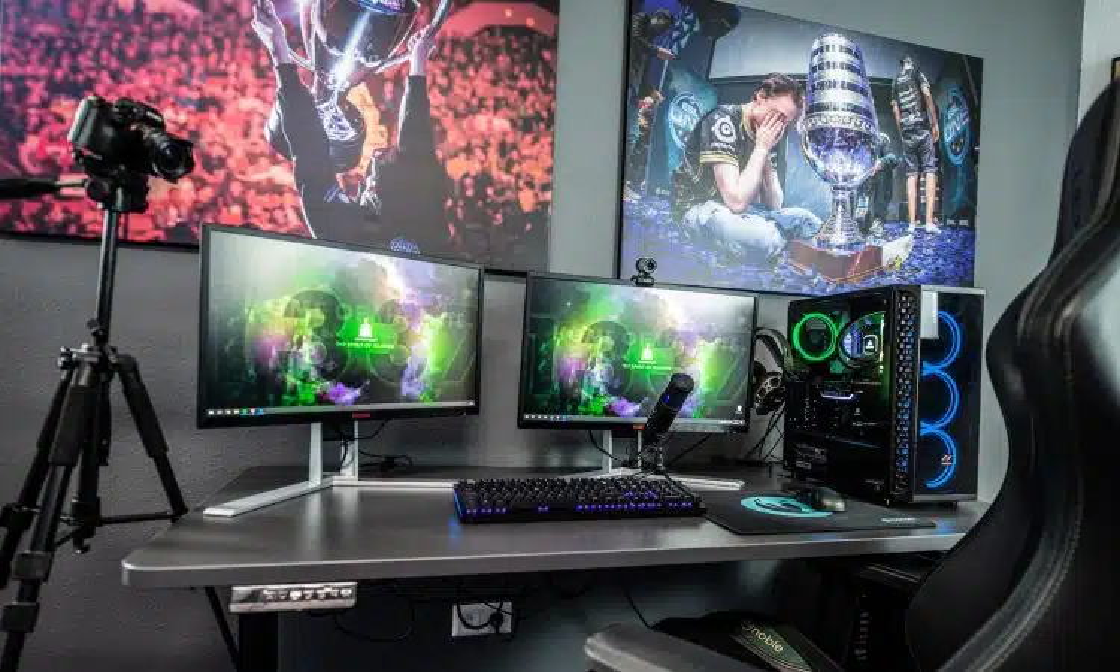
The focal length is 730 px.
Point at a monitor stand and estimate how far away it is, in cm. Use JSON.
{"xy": [321, 481], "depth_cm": 139.0}
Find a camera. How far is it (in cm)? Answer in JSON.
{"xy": [130, 138], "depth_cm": 116.1}
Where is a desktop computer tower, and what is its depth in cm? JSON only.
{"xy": [886, 393], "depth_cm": 142.1}
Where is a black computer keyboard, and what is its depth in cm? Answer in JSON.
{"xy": [571, 501], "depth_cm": 121.0}
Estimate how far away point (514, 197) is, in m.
1.74
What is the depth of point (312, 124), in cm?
160.7
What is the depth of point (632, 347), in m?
1.57
